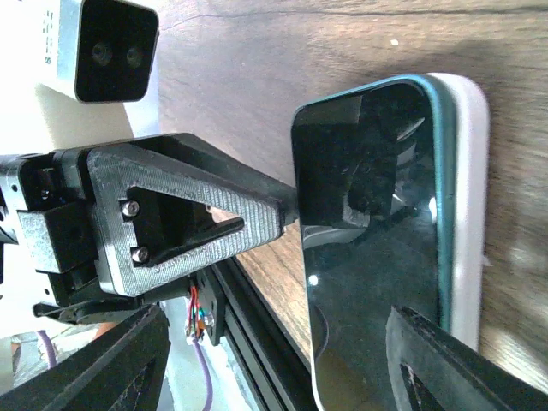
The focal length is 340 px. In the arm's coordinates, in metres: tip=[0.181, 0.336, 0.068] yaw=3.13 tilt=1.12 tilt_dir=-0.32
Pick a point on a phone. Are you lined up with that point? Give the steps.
Phone: pixel (375, 145)
Going straight down, the gripper lands at: (382, 298)
Gap right in the image ≈ -0.001 m
Gap up in the image ≈ 0.051 m
Image right, in the arm's axes = (cos(yaw), sin(yaw)) = (cos(3.13), sin(3.13)) = (-1.000, 0.012)
Image up, in the arm's axes = (-sin(yaw), cos(yaw)) = (-0.012, -1.000)
Move = gap right × image right + gap up × image up = -0.001 × (-1.000, 0.012) + 0.051 × (-0.012, -1.000) = (0.000, -0.051) m
Goal = tip + move = (0.181, 0.336) + (0.000, -0.051) = (0.181, 0.285) m
Distance to move = √(0.000² + (-0.051)²) = 0.051 m
Lined up (within 0.02 m)? 0.051 ≥ 0.02, so no
